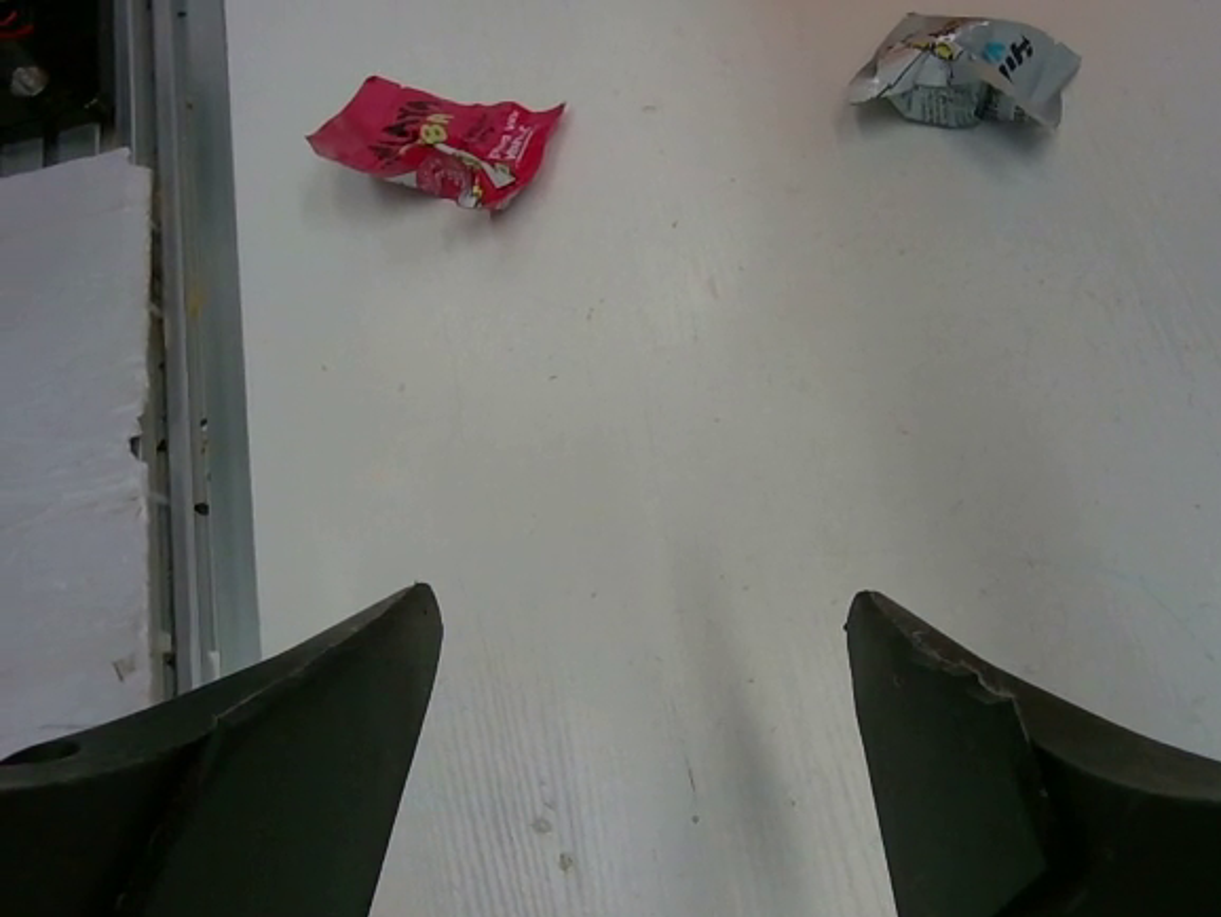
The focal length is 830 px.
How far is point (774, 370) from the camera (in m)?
0.34
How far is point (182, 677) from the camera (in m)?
0.33
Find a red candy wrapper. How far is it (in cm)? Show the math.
Position in the image: (476, 157)
Edges: (324, 126), (541, 160)
Span in the image = sqrt((541 - 324)**2 + (160 - 126)**2) = 220 px
Physical span ~ 9.6 cm
Depth = focal length * physical span / span in the image = 830 * 9.6 / 220 = 36.2 cm
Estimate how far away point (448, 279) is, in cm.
36.9
